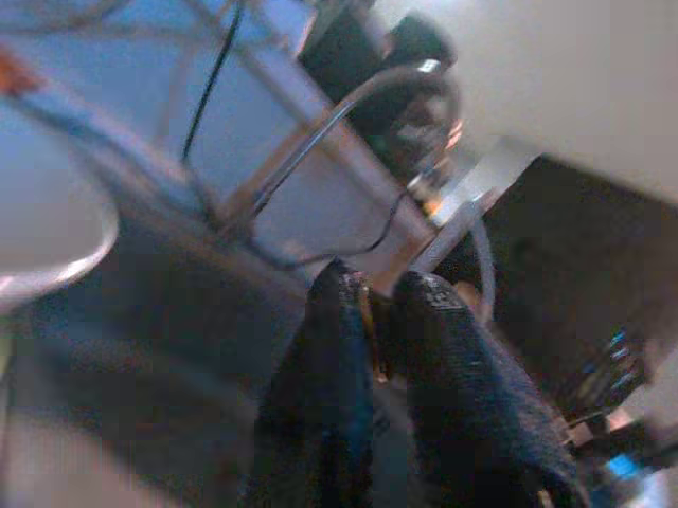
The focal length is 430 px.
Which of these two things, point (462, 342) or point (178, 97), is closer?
point (462, 342)

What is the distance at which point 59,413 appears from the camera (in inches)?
16.14

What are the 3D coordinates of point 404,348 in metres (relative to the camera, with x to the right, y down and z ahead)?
(0.011, 0.017, 0.077)

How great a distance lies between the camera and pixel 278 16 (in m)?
0.482

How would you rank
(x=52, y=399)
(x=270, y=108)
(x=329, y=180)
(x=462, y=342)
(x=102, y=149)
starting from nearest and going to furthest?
(x=462, y=342) → (x=52, y=399) → (x=102, y=149) → (x=270, y=108) → (x=329, y=180)

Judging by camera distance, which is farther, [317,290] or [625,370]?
[625,370]

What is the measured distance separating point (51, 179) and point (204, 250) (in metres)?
0.356

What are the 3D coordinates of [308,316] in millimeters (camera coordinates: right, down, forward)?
(-6, 12, 82)

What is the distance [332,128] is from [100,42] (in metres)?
0.278

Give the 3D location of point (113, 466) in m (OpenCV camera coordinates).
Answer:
(-0.224, 0.208, 0.415)

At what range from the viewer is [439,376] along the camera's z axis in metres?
0.065

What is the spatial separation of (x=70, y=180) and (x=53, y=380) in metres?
0.340

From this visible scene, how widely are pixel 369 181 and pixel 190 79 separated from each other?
30.8 cm

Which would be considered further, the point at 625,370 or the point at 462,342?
the point at 625,370

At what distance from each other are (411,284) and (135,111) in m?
0.513

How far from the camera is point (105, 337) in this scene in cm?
49.8

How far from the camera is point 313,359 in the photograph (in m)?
0.067

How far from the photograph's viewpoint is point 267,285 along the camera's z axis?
610 millimetres

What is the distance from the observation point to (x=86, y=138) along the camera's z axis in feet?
1.559

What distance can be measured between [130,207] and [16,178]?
28.5 centimetres

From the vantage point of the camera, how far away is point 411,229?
2.693ft

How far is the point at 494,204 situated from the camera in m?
0.741

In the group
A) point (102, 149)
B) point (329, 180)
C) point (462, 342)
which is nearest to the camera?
point (462, 342)
